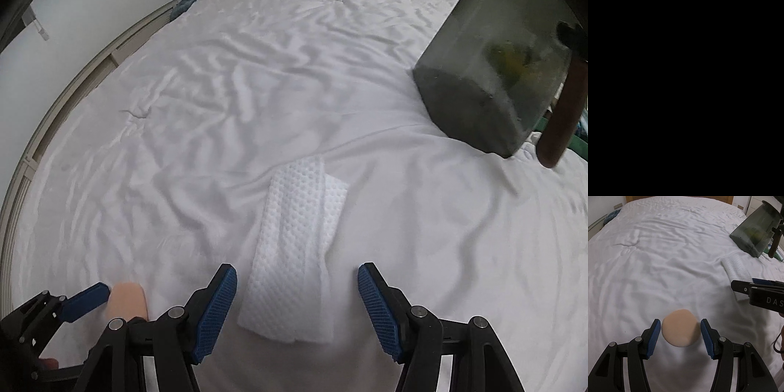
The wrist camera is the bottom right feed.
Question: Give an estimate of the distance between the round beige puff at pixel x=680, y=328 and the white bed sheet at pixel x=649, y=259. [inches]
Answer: It comes to 5.6 inches.

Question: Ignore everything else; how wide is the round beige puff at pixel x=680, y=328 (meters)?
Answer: 0.052 meters wide.

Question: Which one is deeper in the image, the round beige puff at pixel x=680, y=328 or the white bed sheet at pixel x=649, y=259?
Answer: The white bed sheet is the farther one.

